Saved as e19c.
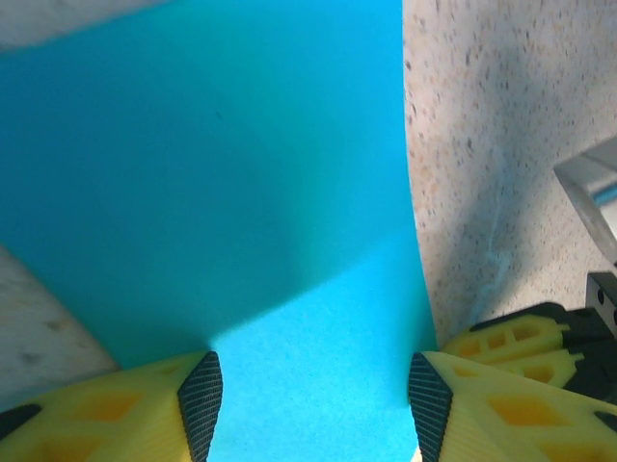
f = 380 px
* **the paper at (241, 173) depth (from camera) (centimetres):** 8.8
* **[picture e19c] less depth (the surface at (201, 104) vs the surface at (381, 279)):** surface at (201, 104)
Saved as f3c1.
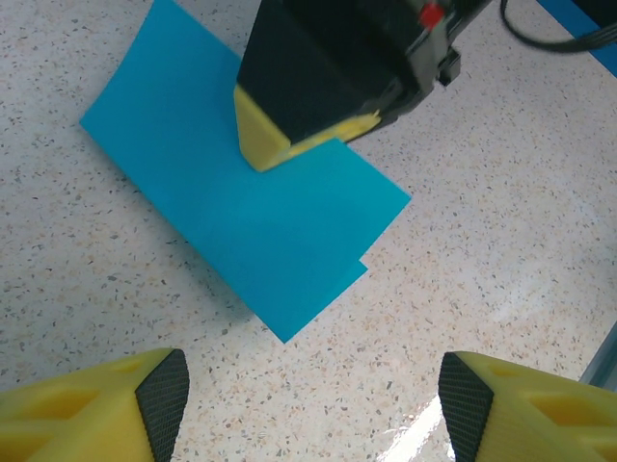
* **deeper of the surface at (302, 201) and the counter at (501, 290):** counter at (501, 290)
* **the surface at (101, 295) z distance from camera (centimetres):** 21.8
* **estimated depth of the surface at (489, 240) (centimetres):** 30.9
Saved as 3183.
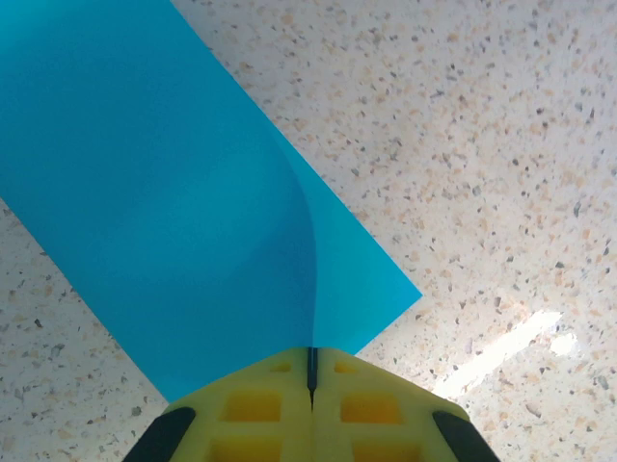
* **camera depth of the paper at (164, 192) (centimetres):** 13.7
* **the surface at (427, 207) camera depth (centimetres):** 13.6
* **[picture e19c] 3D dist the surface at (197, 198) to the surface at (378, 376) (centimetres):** 10.1
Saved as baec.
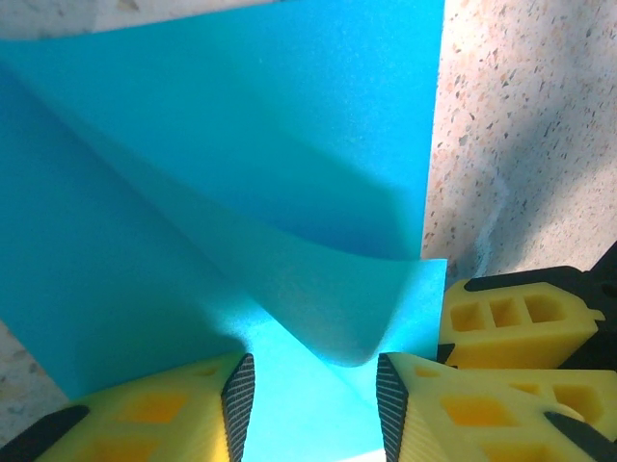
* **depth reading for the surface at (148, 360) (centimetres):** 7.4
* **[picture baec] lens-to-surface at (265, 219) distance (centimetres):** 7.7
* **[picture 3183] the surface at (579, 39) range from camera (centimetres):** 13.8
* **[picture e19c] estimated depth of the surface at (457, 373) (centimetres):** 7.5
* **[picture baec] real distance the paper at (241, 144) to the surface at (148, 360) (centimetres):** 4.6
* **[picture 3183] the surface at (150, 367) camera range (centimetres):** 13.5
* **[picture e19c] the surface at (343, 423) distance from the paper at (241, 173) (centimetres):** 10.0
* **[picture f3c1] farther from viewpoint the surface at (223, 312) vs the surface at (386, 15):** surface at (223, 312)
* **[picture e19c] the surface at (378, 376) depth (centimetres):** 14.3
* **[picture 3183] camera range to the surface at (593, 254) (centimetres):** 13.4
